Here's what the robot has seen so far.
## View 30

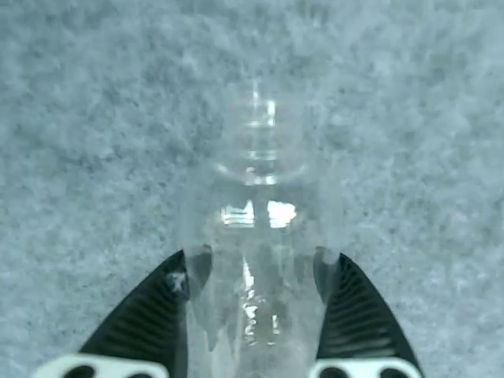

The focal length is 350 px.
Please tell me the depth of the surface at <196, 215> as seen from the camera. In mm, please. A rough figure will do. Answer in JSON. {"value_mm": 115}
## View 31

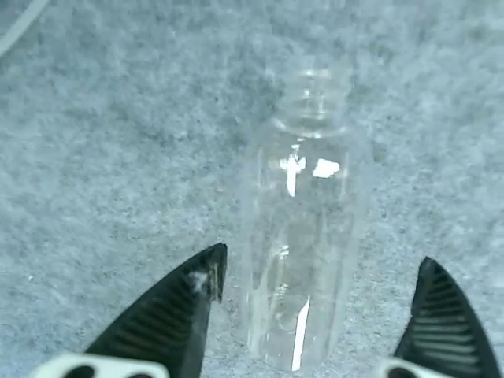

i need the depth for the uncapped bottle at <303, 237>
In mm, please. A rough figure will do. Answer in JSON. {"value_mm": 151}
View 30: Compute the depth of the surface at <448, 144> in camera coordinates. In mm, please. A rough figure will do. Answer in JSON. {"value_mm": 103}
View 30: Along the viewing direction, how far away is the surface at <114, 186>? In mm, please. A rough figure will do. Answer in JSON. {"value_mm": 118}
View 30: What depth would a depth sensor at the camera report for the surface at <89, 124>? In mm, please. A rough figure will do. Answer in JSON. {"value_mm": 108}
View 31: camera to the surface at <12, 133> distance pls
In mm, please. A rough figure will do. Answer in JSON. {"value_mm": 141}
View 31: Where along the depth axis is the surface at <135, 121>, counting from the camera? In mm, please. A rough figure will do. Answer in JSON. {"value_mm": 133}
